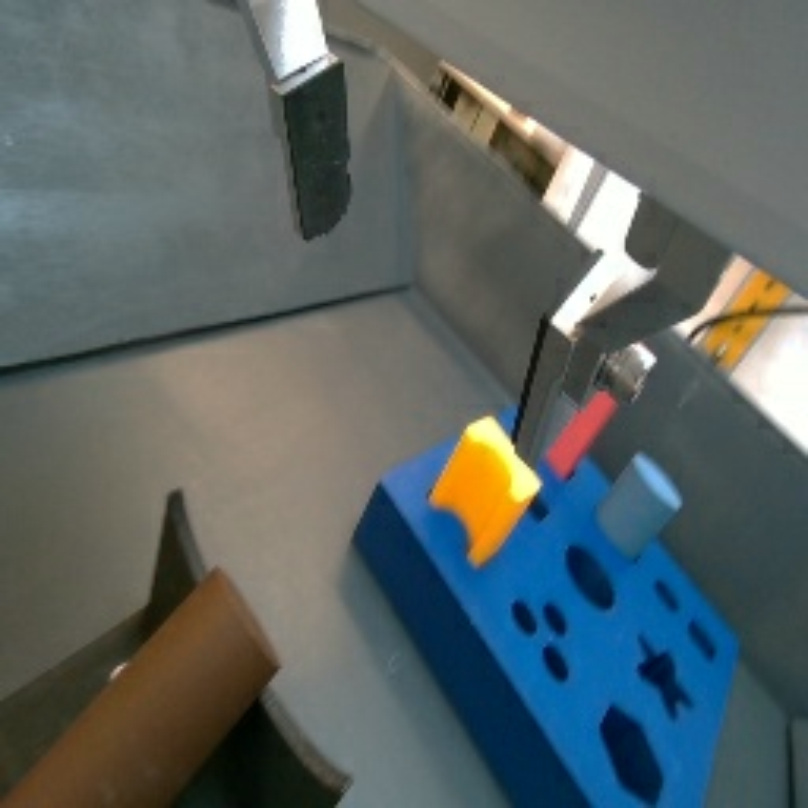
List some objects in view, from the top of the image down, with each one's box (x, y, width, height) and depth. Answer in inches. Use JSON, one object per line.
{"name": "yellow block", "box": [701, 271, 88, 98], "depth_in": 19.7}
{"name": "red block", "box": [546, 391, 73, 89], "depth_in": 15.7}
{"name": "yellow block", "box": [429, 417, 111, 151], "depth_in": 12.5}
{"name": "blue shape sorter block", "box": [354, 442, 385, 366], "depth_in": 11.9}
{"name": "blue-gray cylinder", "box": [597, 454, 85, 105], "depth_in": 14.9}
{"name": "brown cylinder", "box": [3, 568, 275, 240], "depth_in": 6.5}

